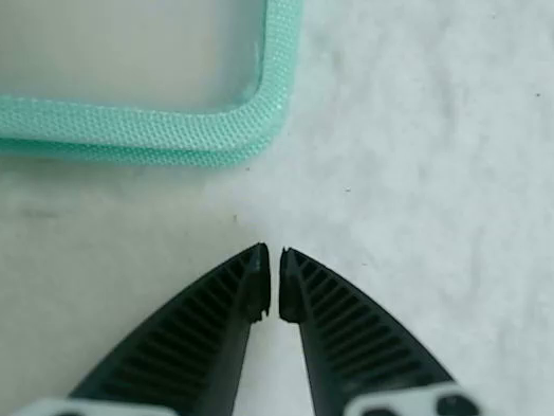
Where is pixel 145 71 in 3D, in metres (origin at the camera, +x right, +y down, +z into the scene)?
(-0.045, -0.047, 0.169)

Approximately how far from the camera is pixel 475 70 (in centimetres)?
18.8

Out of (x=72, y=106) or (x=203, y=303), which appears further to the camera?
(x=72, y=106)

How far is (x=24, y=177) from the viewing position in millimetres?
166

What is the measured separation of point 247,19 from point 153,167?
0.207ft

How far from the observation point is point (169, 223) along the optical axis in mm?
168

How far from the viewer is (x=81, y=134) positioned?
155 mm

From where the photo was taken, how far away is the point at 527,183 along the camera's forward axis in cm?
18.7

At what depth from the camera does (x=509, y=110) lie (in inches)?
7.40

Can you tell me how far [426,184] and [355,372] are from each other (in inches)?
4.31

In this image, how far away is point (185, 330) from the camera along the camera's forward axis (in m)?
0.104

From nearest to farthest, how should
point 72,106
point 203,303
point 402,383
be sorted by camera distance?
point 402,383
point 203,303
point 72,106

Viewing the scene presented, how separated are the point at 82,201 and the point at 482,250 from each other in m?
0.148

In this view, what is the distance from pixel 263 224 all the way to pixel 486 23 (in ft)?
0.401

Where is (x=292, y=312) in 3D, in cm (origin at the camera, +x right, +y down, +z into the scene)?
(0.4, 2.8, 12.7)

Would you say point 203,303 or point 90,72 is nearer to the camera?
point 203,303

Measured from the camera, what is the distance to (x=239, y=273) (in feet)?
0.426

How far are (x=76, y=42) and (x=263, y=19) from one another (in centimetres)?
6.5

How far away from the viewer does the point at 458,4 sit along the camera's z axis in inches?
7.40

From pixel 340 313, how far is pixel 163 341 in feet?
0.129

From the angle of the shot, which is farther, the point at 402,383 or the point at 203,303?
the point at 203,303

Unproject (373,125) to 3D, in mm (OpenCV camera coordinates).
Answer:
(37, -32, 182)

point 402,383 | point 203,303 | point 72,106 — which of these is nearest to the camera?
point 402,383
